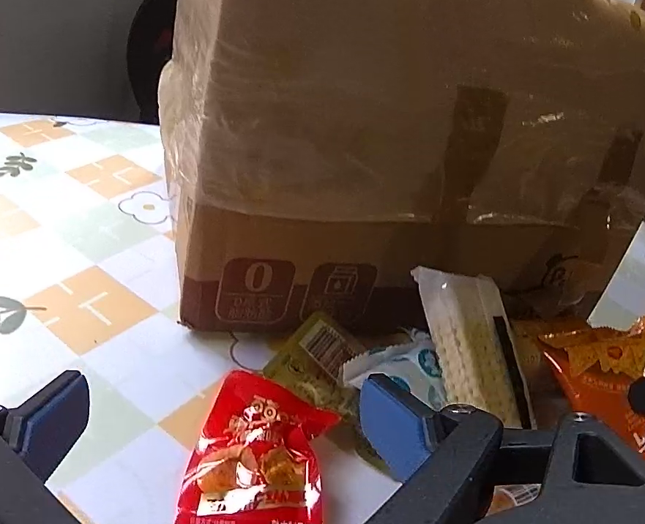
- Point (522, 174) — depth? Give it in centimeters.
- I'd say 26 centimeters.
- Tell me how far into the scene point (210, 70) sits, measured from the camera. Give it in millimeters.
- Point (210, 70) sits about 199 millimeters away.
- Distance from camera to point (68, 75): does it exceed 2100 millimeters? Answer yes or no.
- no
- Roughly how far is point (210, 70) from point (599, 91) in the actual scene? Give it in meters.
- That's roughly 0.19 meters.
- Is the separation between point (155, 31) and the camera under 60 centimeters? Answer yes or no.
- no
